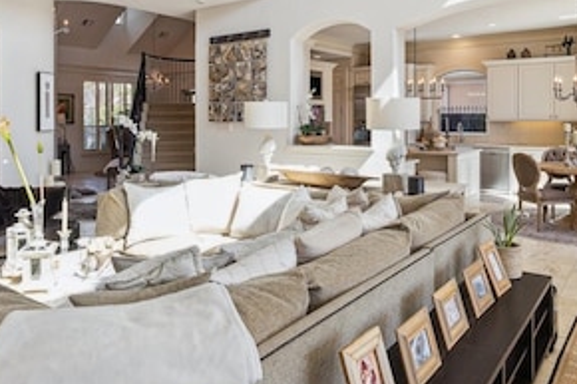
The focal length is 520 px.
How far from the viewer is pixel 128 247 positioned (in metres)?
3.79

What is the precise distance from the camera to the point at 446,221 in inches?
121

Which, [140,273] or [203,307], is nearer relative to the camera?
[203,307]

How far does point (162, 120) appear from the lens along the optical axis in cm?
938

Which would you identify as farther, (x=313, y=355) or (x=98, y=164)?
(x=98, y=164)

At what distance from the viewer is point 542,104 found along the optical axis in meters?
8.69

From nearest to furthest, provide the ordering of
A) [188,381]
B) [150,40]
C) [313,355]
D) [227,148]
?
[188,381] < [313,355] < [227,148] < [150,40]

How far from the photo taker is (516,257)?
10.5ft

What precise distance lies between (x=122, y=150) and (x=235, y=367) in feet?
27.4

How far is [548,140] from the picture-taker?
355 inches

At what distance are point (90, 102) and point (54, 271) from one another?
1000 centimetres

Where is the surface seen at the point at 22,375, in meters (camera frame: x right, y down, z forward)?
(-0.53, 0.35, 1.09)

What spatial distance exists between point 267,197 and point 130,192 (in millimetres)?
1065

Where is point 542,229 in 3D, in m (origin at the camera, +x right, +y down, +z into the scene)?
(3.06, 0.40, 6.55)

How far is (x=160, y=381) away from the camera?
116 cm

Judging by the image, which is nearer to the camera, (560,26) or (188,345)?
(188,345)

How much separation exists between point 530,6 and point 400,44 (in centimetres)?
245

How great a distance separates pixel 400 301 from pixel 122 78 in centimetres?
1157

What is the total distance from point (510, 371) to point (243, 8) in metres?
5.33

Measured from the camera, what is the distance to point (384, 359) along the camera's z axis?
170 centimetres

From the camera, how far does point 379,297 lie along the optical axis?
210cm

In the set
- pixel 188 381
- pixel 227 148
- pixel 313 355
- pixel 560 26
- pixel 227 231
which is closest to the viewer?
pixel 188 381

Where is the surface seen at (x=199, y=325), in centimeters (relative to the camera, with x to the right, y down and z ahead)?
(-21, 29, 126)
